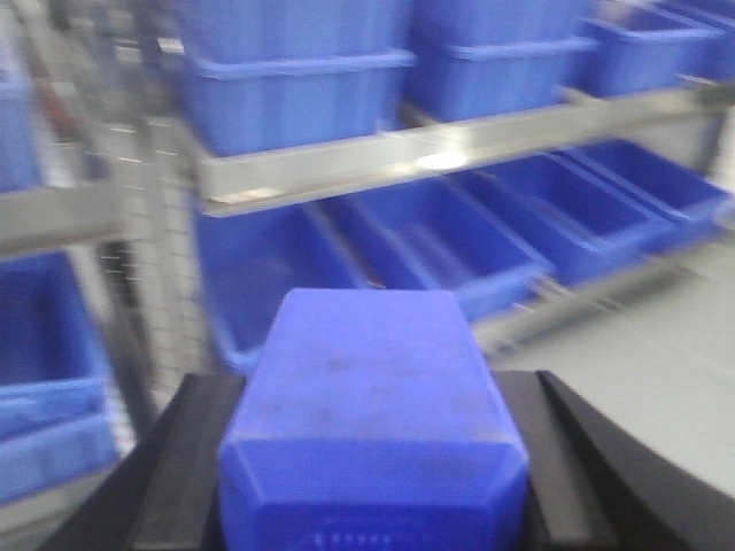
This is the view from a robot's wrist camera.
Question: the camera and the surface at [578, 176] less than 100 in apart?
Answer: yes

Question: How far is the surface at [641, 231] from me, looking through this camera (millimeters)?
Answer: Looks like 1692 mm.

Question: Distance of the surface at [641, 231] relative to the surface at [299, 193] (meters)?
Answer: Looks like 1.152 m.

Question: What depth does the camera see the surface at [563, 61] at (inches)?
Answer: I'd say 48.6 in.

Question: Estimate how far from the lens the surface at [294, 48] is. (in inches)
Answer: Roughly 34.7 in.

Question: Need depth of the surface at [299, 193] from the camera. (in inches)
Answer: Approximately 40.0 in.

